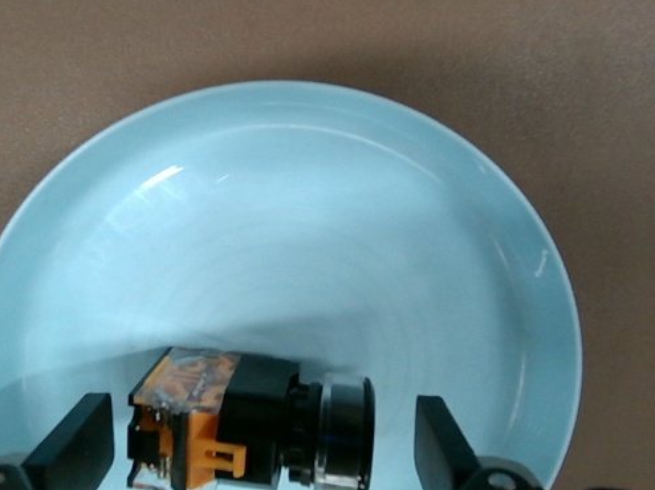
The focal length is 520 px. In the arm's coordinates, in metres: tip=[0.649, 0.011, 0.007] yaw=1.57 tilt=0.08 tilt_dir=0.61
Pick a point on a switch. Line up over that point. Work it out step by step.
Switch: pixel (252, 425)
Spot straight below the gripper: (263, 423)
Error right in the image: about -0.002 m
Error up in the image: about 0.014 m
Image right, in the arm's axes = (cos(yaw), sin(yaw)) = (cos(1.57), sin(1.57)) = (0.001, 1.000)
Image up, in the arm's axes = (-sin(yaw), cos(yaw)) = (-1.000, 0.001)
Move = error right * image right + error up * image up = -0.002 * (0.001, 1.000) + 0.014 * (-1.000, 0.001) = (-0.014, -0.002) m
Goal = tip + move = (0.649, 0.011) + (-0.014, -0.002) = (0.635, 0.009) m
Distance to move = sqrt((-0.014)^2 + (-0.002)^2) = 0.014 m
Already lined up (within 0.02 m)? 0.014 < 0.02, so yes
